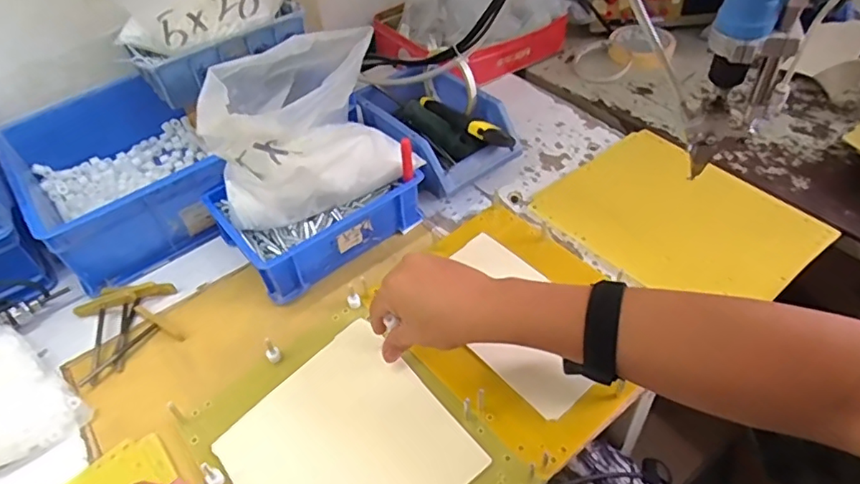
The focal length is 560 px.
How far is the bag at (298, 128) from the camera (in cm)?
57.3
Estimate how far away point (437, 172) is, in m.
0.642
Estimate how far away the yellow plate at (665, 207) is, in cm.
61.0
